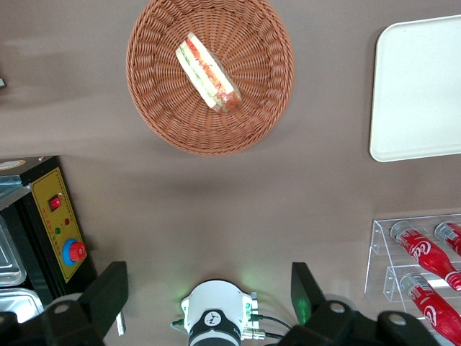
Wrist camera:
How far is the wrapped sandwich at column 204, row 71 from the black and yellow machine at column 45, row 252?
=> 0.462 m or so.
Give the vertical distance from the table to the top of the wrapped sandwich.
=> It reaches 0.132 m.
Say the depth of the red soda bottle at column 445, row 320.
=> 0.529 m from the camera.
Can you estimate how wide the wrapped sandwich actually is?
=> Approximately 0.053 m.
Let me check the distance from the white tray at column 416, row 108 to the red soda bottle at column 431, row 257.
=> Approximately 0.303 m.
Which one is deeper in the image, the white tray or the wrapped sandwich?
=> I'd go with the white tray.
